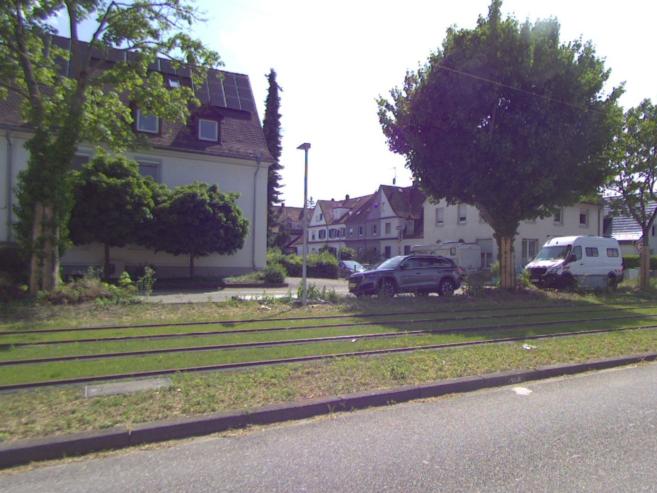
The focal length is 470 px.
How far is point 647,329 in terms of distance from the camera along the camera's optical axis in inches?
360

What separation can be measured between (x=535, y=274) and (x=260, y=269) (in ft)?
43.0

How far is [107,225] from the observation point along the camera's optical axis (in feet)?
64.5

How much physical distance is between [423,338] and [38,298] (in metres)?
9.18

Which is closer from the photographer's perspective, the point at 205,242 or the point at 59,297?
the point at 59,297

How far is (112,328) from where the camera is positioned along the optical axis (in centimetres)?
875

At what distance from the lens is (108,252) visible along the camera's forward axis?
2270 centimetres

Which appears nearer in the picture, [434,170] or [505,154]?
[505,154]

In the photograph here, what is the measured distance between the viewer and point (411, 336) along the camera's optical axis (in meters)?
8.38

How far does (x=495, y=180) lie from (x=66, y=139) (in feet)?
48.9

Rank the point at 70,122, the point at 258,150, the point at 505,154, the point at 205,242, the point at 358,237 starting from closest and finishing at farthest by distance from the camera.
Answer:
the point at 70,122, the point at 505,154, the point at 205,242, the point at 258,150, the point at 358,237

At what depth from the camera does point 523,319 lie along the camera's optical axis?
11.0 metres

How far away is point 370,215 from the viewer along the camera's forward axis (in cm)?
6125

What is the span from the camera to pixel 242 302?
41.5ft

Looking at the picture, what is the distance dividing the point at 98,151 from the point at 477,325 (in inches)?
663

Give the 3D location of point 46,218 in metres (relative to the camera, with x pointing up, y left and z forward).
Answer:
(0.69, 7.14, 12.42)

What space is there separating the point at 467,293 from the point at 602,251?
34.6ft

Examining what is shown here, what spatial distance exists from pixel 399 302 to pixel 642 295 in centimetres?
1221

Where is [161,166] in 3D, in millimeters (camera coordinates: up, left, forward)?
(3865, 8362, 24239)

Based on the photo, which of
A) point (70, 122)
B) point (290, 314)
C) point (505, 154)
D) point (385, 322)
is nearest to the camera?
point (385, 322)

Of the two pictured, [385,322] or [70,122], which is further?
[70,122]

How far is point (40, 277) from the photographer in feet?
40.5

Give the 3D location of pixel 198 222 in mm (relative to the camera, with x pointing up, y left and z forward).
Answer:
(996, 5666, 21082)
